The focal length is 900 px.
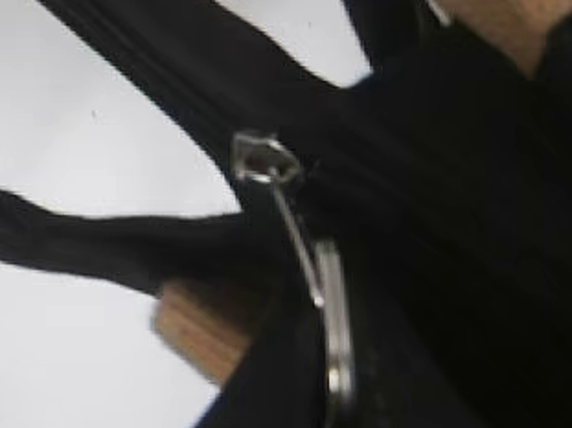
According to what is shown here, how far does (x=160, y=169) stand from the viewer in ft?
1.15

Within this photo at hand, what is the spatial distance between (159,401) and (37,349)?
0.06 metres

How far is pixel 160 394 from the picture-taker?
34.4 centimetres

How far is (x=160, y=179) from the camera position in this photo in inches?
13.73

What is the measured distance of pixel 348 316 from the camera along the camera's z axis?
0.344ft

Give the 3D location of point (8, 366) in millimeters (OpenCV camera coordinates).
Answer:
(-109, 60, 371)

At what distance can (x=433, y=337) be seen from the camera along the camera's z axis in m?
0.13

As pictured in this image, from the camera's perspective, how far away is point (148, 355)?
348 mm

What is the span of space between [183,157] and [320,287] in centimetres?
23.9

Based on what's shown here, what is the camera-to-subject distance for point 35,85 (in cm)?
37.3

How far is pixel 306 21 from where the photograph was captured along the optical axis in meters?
0.33

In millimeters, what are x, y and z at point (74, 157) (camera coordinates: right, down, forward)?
(-84, -23, 364)

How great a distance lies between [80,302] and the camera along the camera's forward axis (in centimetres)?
35.9

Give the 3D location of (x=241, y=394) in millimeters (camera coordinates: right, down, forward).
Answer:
(-4, 18, 90)
